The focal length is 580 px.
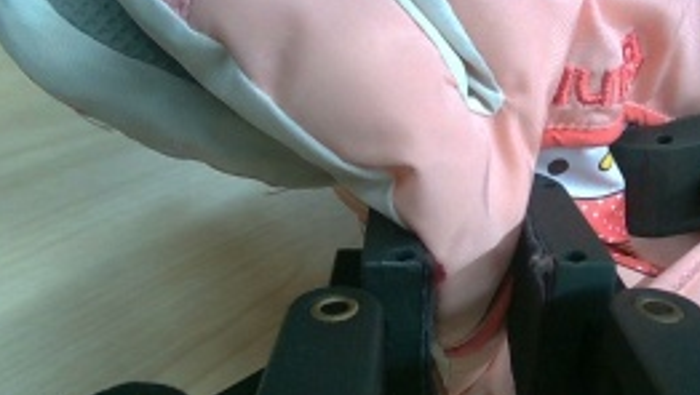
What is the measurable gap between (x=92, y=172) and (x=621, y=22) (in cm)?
17.4

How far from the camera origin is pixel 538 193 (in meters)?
0.09

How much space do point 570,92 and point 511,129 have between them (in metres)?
0.02

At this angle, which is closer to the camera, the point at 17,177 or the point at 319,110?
the point at 319,110

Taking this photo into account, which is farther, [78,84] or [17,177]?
[17,177]

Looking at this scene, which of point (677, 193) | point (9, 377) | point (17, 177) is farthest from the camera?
point (17, 177)

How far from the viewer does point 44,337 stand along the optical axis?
0.18 m

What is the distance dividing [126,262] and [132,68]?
0.415 feet

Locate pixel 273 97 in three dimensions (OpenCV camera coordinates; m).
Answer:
(-0.009, -0.013, 0.075)

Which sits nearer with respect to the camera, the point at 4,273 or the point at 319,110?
the point at 319,110

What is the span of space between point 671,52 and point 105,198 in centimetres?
17.5

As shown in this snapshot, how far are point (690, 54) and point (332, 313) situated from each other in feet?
0.26

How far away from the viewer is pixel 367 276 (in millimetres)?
79

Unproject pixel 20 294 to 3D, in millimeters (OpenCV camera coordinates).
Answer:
(-97, 29, 181)

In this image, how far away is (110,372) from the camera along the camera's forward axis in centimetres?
17.9

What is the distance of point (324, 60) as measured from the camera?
0.07 m

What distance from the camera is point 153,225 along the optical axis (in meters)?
0.20

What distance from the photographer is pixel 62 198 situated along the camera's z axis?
0.647ft

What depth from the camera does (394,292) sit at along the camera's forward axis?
7.9cm

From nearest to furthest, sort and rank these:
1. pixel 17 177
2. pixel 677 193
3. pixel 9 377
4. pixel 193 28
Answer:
pixel 193 28 < pixel 677 193 < pixel 9 377 < pixel 17 177

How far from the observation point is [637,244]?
10.4 cm

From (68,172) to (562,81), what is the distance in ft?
0.55

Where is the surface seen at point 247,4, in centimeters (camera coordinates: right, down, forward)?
(-1.2, -2.3, 7.0)
